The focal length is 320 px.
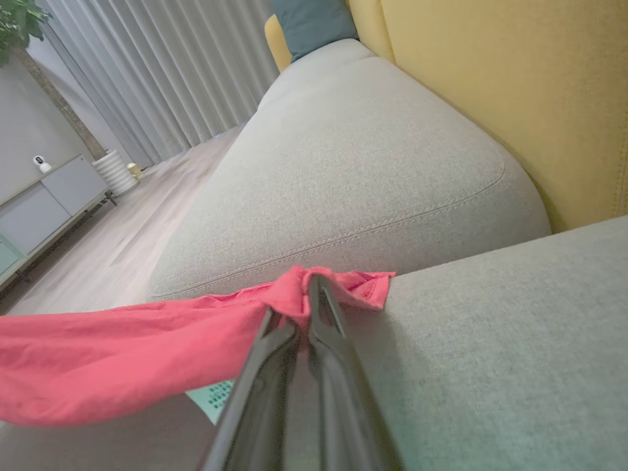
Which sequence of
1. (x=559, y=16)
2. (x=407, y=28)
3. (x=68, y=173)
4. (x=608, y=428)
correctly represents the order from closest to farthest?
(x=608, y=428), (x=559, y=16), (x=407, y=28), (x=68, y=173)

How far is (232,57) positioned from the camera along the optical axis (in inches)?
123.77

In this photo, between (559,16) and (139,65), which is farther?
(139,65)

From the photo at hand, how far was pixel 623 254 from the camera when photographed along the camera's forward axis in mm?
185

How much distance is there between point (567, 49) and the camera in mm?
291

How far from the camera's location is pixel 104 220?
2519 mm

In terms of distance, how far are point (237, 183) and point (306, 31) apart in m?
2.03

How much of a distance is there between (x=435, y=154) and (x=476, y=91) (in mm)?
176

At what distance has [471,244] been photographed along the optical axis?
14.01 inches

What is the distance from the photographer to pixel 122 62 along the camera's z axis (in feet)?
10.39

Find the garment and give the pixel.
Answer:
[78, 360]

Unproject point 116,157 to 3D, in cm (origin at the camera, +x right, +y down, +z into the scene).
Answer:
(-186.1, -73.0, 299.9)

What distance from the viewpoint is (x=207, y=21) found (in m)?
2.99

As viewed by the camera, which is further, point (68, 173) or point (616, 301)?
point (68, 173)

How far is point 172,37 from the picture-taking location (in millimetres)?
3058

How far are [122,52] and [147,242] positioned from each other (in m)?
2.50

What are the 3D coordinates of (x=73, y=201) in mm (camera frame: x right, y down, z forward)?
(-1845, -267, 2398)

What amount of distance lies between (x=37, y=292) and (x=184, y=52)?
2.50 metres
